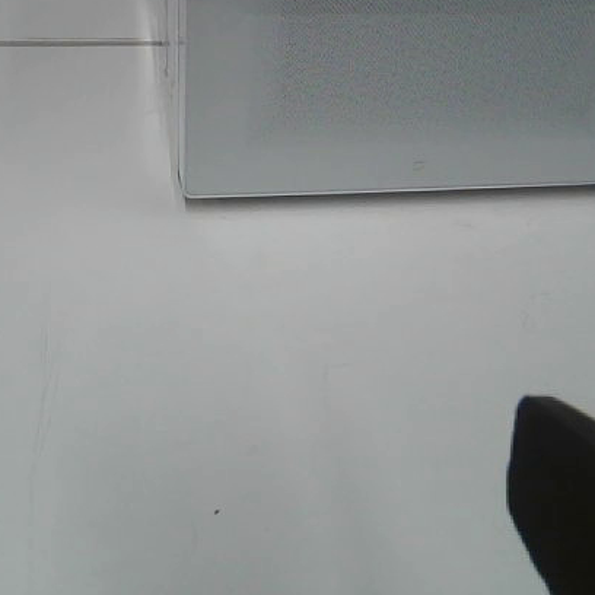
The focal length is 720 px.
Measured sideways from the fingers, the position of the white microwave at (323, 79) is 0.064 meters right.
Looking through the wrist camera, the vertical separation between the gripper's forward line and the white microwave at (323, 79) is 0.030 meters up.
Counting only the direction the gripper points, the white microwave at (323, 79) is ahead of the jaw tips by 0.389 meters.
